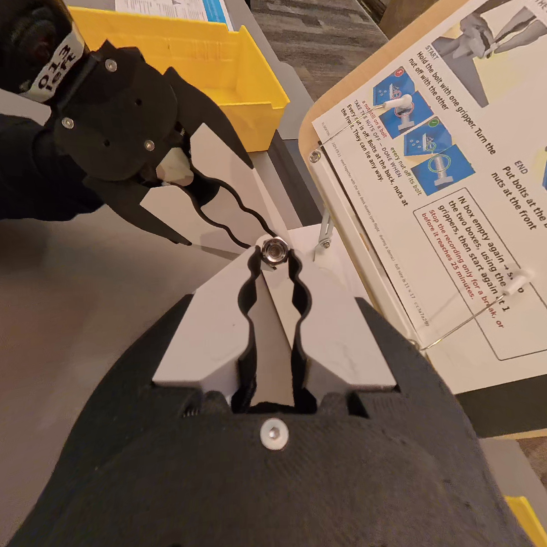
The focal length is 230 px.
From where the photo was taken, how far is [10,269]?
0.285 m

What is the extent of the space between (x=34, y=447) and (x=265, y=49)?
0.911 meters

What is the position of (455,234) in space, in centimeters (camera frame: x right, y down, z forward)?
(14.4, -3.1, 18.5)

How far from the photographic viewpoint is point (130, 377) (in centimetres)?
6.4

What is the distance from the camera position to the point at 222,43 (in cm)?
44.3

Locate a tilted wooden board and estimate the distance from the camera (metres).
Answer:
[350, 94], 0.240 metres

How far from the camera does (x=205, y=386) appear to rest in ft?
0.207

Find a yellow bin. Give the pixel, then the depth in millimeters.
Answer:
[206,64], 462 millimeters

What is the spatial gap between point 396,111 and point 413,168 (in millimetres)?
61

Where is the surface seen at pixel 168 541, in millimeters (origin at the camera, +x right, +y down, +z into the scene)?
(-17, 42, 37)

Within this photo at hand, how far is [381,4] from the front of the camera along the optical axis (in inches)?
102.66

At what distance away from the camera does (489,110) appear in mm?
183

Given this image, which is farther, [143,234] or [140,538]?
[143,234]

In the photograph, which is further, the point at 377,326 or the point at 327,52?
the point at 327,52

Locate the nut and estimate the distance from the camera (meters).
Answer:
[273, 251], 0.141 meters

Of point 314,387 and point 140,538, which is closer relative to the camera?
point 140,538

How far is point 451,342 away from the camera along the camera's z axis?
175 millimetres

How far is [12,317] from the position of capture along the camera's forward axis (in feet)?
0.877

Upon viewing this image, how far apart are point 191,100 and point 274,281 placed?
0.254m

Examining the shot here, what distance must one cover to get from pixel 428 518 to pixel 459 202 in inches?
8.46
